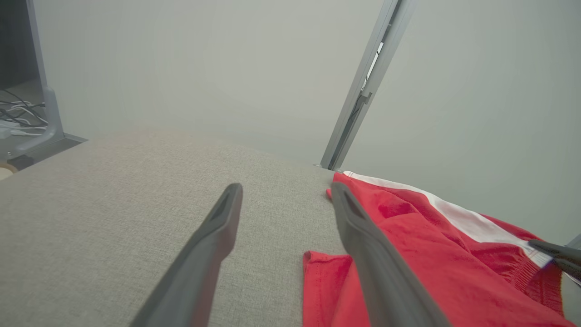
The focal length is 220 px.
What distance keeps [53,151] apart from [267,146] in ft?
2.66

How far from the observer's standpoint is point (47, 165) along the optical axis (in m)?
0.27

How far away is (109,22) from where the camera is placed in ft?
1.94

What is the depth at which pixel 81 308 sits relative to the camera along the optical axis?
0.498ft

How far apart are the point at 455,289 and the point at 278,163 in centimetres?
29.8

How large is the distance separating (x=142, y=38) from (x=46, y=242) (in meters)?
0.61

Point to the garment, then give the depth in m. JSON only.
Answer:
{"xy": [431, 254], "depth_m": 0.243}

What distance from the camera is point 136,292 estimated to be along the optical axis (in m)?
0.17

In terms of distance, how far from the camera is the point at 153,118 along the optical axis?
2.412 feet

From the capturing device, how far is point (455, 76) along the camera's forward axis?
0.61 meters

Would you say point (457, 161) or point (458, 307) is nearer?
point (458, 307)

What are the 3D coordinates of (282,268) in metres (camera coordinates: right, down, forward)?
(-0.006, 0.107, 0.219)

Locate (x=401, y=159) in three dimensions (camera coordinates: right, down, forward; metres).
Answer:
(0.366, 0.002, 0.734)

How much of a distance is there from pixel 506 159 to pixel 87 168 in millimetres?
1035

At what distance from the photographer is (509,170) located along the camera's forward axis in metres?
0.71

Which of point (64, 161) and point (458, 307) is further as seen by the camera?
point (64, 161)

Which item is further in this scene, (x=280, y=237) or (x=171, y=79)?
(x=171, y=79)

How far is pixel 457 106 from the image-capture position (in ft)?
2.12
